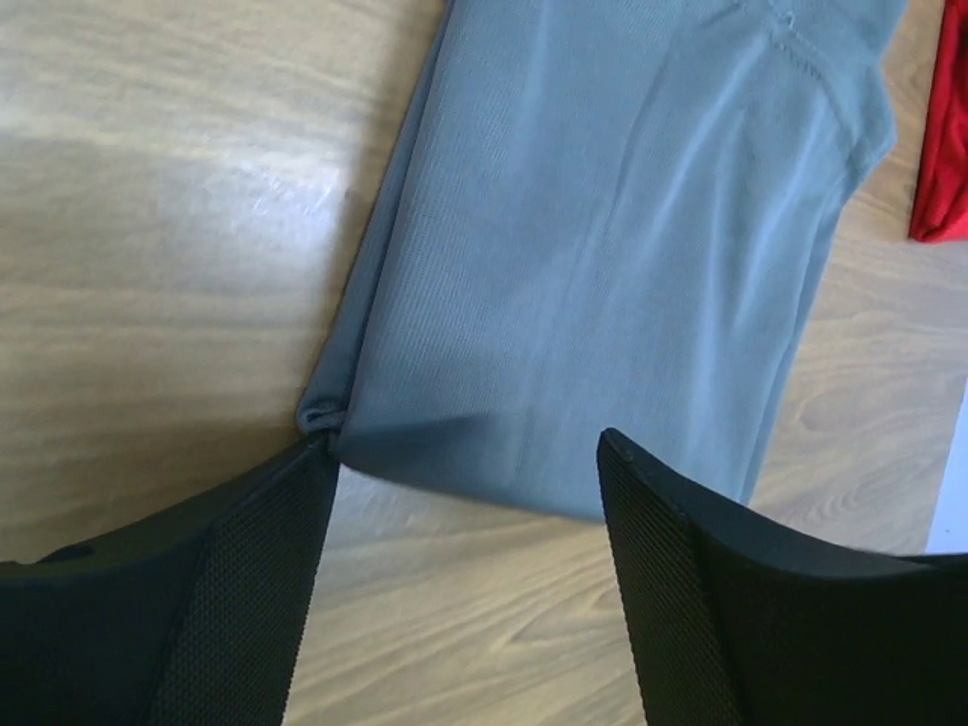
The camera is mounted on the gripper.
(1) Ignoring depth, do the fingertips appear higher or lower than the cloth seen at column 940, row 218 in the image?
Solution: lower
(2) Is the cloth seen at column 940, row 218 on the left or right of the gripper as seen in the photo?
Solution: right
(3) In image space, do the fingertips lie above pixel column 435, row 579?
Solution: yes
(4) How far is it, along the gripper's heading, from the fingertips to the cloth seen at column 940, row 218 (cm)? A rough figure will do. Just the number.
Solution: 23
